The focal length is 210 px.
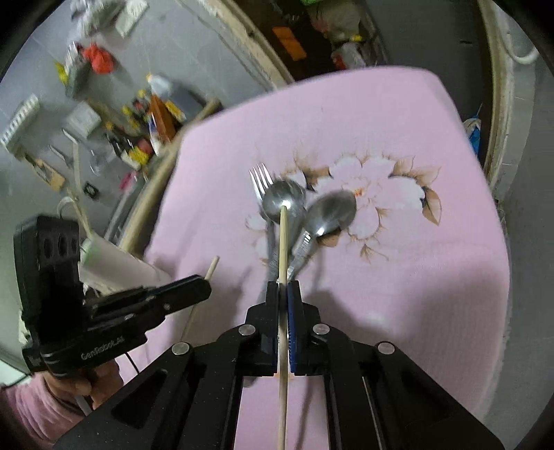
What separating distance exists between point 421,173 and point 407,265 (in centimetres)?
8.0

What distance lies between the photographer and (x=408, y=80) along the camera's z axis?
0.602ft

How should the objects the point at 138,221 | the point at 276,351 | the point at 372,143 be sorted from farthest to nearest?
the point at 138,221
the point at 372,143
the point at 276,351

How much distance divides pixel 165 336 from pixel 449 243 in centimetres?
31.1

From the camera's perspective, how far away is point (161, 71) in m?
0.507

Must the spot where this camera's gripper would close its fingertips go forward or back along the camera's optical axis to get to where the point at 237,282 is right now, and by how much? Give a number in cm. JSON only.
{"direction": "forward", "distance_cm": 6.9}

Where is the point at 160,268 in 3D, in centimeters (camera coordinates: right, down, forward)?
(-18.6, 5.5, 29.7)

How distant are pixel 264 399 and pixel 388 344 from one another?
116 millimetres

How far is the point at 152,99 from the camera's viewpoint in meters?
0.530

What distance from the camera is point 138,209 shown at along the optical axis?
0.498 m

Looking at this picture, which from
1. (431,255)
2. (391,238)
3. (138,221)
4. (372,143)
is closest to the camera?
(431,255)

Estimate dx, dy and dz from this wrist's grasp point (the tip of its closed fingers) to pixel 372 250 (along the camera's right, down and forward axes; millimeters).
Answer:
(67, -24, 13)

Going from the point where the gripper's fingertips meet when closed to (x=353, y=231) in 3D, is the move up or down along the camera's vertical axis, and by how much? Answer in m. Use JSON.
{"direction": "up", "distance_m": 0.039}

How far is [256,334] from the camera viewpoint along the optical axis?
0.258 ft

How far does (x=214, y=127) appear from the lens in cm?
35.8

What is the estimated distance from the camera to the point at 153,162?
66.5cm

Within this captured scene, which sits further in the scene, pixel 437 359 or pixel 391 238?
pixel 391 238

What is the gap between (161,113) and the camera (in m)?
0.570

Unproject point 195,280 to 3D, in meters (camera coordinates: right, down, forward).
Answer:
(-0.066, 0.037, 0.157)

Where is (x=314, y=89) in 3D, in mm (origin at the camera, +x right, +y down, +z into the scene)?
(55, -219, 265)

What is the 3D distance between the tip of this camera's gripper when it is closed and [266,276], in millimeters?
54

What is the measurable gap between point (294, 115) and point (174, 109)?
0.550 m

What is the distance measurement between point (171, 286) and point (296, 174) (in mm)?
165

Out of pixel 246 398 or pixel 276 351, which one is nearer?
pixel 276 351

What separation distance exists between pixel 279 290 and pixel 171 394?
86 mm

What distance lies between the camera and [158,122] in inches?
23.29

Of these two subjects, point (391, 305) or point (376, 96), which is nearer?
point (391, 305)
